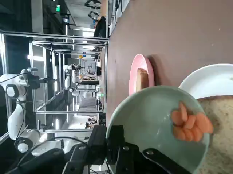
- Judging by depth only, is the toast at (x=218, y=137) nearer to the viewer than the spot at (x=95, y=105)?
= Yes
- What's the camera's distance to the cup at (x=152, y=123) (cm)? Roughly is fine. Just the number.
= 18
- How much depth separates the spot at (x=157, y=107) from the spot at (x=206, y=60) (cm)? Roughly is fine. Just the number.
= 3
- What's the distance from my viewpoint to the spot at (x=79, y=22) (cm)? Roughly is fine. Just the number.
= 531
- Estimate the distance from the camera to the spot at (x=62, y=130). Report lengths in cm. Roughly is fine. Just the number.
= 183
- Please tell me the depth of the spot at (x=14, y=17) as seen from the camera. Report lengths in cm. Roughly is fine. Just the number.
= 363
